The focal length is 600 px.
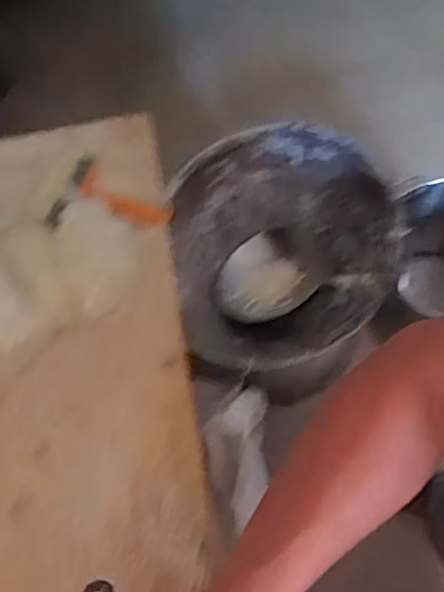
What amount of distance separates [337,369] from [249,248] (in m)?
0.444

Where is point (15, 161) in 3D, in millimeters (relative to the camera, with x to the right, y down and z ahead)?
(-315, -210, 948)

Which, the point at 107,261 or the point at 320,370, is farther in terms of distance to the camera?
the point at 320,370

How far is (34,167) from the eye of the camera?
944mm

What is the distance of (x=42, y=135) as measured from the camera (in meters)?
0.963

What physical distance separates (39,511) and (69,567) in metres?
0.078

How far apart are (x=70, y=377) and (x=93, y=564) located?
0.239m

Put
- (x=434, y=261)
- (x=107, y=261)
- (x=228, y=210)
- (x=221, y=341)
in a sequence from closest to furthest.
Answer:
(x=107, y=261)
(x=221, y=341)
(x=228, y=210)
(x=434, y=261)

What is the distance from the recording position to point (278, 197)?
132.6 centimetres

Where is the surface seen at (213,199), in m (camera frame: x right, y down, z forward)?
(-0.016, -0.215, 1.312)

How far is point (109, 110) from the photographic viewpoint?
274.3cm

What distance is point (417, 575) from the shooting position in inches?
53.38

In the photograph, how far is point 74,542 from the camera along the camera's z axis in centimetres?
78.0

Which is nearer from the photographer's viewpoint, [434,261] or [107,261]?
[107,261]

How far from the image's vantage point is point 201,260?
1.315m

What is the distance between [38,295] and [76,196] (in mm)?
151

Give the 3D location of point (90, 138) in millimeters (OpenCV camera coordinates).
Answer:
(-206, -253, 964)

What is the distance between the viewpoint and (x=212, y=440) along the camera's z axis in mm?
1030

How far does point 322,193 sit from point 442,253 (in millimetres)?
437

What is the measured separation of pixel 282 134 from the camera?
1226mm

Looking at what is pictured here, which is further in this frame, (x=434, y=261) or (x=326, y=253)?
(x=434, y=261)

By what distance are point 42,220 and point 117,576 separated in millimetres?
502

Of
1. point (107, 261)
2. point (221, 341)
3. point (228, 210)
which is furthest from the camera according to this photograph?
point (228, 210)
